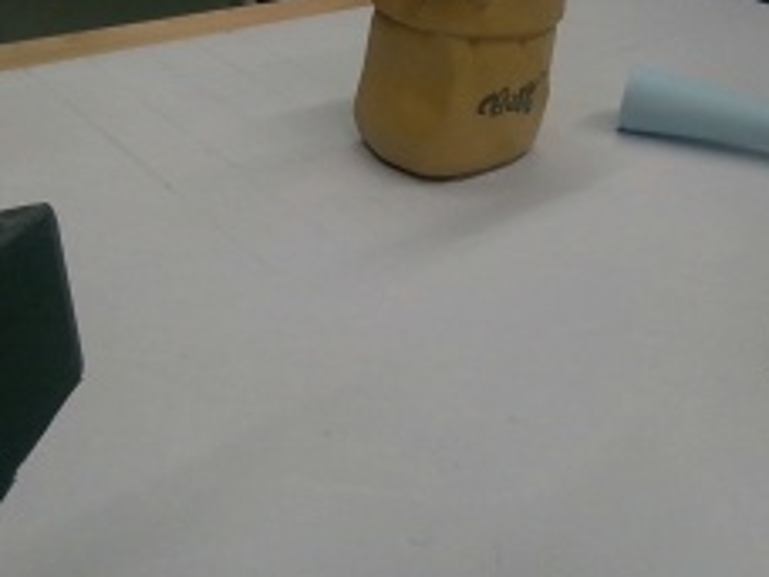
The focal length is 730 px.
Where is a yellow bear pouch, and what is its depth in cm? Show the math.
Location: (453, 89)
Opposite edges: (368, 46), (547, 78)
Size in pixels = sqrt((547 - 368)**2 + (78 - 46)**2) = 182 px
Actual size ~ 7.5 cm
Depth = focal length * actual size / size in pixels = 730 * 7.5 / 182 = 30.1 cm
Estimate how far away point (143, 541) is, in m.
0.160
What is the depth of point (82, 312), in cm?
22.2
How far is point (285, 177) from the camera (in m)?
0.299
